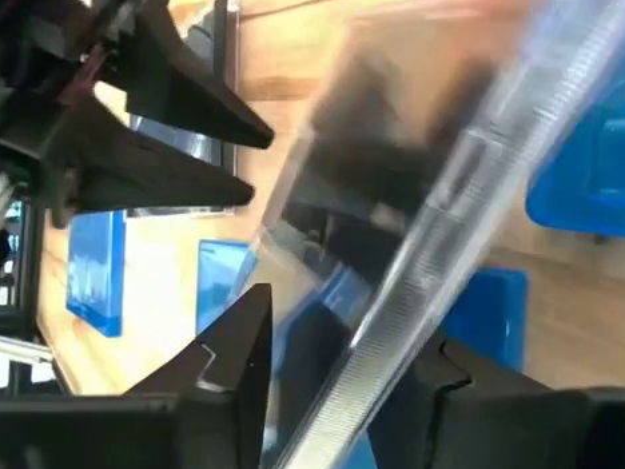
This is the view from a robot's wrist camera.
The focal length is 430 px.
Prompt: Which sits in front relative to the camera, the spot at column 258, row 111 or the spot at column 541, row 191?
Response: spot at column 541, row 191

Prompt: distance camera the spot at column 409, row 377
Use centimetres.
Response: 7.3

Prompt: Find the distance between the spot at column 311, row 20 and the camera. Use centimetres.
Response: 21.9

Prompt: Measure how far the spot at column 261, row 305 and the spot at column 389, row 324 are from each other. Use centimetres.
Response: 3.0

